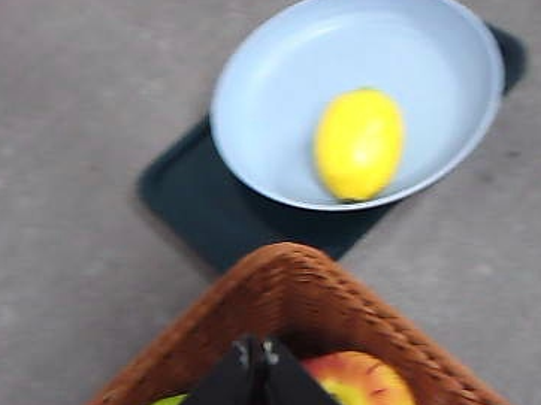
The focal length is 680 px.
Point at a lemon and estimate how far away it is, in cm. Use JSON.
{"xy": [360, 132], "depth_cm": 43.0}
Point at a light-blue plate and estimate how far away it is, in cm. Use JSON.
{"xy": [411, 42], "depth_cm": 52.5}
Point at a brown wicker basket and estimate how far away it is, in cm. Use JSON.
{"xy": [284, 292], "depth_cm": 40.7}
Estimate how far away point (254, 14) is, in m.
0.595
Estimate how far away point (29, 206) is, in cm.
54.8
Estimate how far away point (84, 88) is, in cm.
60.1
